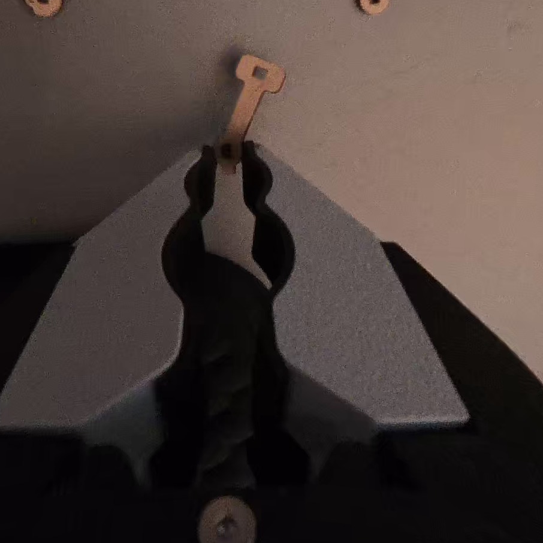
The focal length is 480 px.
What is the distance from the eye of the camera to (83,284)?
8.5 cm

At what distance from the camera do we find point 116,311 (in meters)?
0.081

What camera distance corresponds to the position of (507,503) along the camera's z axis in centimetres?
6.4

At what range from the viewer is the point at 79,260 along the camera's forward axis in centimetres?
9.0

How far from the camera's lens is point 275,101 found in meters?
0.151

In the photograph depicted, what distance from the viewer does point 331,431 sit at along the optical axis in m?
0.073

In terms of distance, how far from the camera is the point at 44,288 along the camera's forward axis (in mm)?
84
